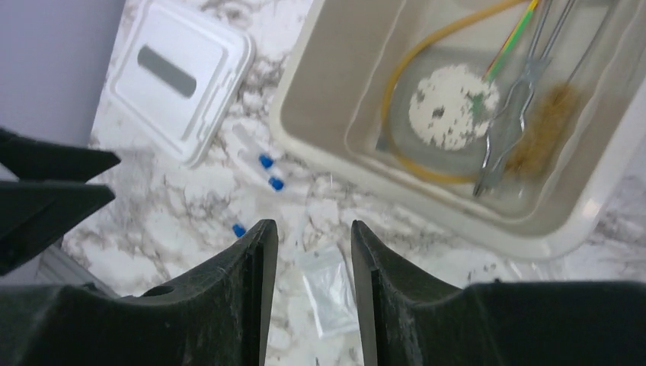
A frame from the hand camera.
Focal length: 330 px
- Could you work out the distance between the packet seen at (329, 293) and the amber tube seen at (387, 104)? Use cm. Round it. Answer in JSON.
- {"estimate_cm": 22}
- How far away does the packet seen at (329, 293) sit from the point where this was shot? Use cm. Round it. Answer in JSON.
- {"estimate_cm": 37}
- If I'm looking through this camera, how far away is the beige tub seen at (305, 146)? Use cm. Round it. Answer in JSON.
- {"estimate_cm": 23}
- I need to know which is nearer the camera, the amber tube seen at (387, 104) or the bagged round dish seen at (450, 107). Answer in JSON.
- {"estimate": "bagged round dish"}
